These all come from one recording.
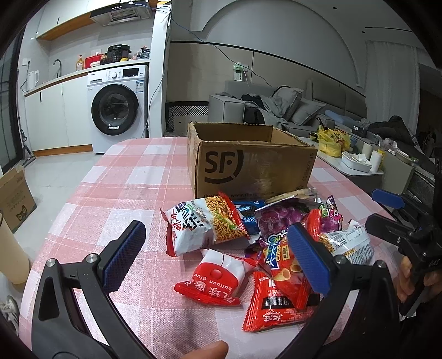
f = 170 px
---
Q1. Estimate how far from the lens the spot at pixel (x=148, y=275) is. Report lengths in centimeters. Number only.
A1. 18

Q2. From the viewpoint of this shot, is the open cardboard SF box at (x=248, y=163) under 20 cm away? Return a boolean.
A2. False

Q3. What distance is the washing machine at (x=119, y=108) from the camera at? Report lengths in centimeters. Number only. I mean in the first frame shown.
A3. 166

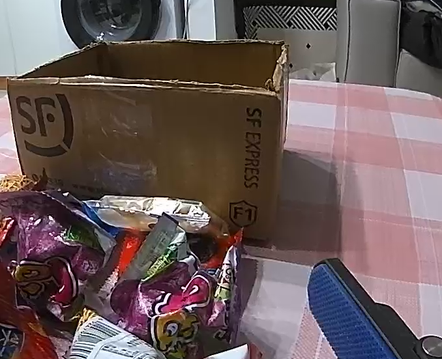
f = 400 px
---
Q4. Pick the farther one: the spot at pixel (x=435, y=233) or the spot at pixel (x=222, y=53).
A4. spot at pixel (x=222, y=53)

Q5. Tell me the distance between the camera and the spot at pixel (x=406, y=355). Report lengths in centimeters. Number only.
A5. 7

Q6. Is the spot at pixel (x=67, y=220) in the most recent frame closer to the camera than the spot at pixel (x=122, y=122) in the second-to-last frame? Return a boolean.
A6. True

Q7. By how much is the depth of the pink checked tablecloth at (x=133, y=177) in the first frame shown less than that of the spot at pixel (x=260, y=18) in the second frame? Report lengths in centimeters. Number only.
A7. 191

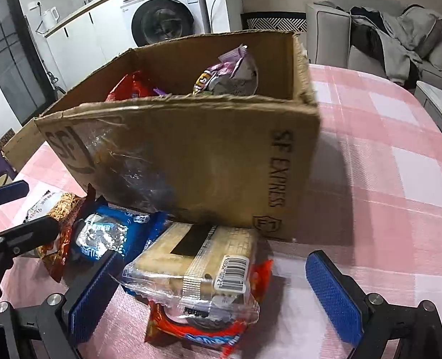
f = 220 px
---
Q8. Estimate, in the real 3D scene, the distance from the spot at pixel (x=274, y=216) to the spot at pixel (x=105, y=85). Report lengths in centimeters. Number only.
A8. 24

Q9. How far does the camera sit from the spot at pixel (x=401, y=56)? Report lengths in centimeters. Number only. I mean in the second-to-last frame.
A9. 140

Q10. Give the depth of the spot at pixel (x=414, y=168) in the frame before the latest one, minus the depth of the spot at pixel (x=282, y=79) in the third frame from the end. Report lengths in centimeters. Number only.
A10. -198

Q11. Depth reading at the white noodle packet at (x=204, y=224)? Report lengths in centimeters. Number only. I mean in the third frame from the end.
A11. 22

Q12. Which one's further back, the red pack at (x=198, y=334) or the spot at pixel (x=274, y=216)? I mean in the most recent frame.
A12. spot at pixel (x=274, y=216)

